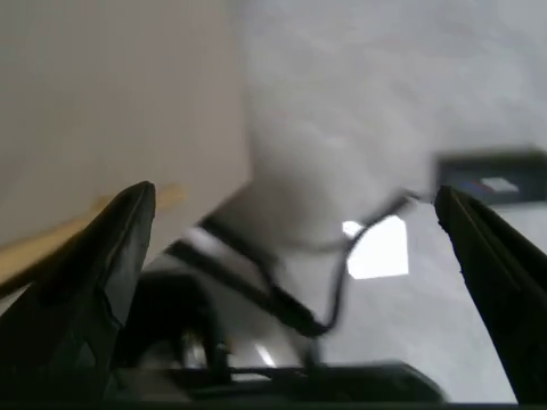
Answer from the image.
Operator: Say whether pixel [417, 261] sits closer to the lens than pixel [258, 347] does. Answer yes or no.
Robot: No.
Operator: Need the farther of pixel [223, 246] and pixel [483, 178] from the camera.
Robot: Pixel [483, 178], it's more distant.
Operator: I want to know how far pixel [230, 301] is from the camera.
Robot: It's roughly 636 mm from the lens.
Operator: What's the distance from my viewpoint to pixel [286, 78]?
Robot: The camera is 741 mm from pixel [286, 78].
